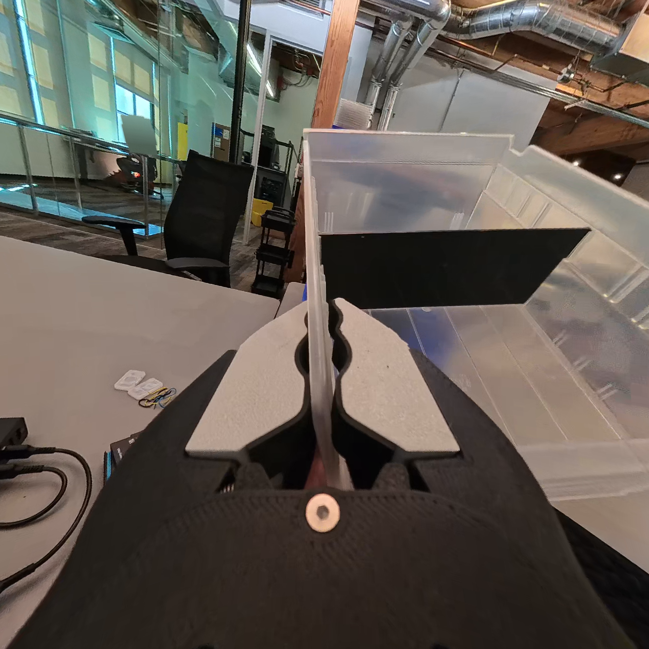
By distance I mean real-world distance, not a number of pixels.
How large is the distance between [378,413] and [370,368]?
0.017m

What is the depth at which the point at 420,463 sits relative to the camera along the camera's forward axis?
0.061 metres

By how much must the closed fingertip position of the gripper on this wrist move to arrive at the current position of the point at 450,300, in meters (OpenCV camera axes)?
(0.110, -0.010, 0.096)

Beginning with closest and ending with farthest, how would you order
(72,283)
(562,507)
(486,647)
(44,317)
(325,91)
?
(486,647), (562,507), (44,317), (72,283), (325,91)

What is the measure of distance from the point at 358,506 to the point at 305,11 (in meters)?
4.542

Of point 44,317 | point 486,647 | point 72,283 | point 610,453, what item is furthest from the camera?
point 72,283

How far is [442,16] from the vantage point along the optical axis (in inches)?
89.93

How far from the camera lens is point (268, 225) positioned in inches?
83.02

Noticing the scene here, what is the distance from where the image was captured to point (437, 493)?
55 mm

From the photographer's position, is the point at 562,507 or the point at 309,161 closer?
the point at 309,161

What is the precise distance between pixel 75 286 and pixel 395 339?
69.6 cm

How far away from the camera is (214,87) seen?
4707 mm

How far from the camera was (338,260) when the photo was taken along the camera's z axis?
0.650 ft

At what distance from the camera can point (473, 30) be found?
8.707 ft

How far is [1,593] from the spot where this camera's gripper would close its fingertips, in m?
0.292

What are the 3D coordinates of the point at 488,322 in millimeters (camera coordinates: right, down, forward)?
(146, -1, 242)

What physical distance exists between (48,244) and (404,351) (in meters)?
3.369

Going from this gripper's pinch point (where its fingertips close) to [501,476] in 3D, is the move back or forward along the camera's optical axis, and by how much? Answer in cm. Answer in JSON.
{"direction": "back", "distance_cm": 8.4}

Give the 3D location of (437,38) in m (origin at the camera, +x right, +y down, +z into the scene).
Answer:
(1.361, -3.450, 3.287)

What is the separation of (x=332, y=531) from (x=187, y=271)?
1.429 m

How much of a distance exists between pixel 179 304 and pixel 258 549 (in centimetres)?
62.3

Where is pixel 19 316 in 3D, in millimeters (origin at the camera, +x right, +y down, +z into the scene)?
(-480, -13, 429)

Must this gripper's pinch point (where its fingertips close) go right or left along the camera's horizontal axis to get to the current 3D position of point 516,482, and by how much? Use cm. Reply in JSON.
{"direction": "right", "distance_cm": 4.0}

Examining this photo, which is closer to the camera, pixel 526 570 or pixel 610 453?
pixel 526 570

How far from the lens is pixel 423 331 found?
24.0 centimetres

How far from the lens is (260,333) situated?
0.331ft

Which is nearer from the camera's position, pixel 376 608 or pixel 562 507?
pixel 376 608
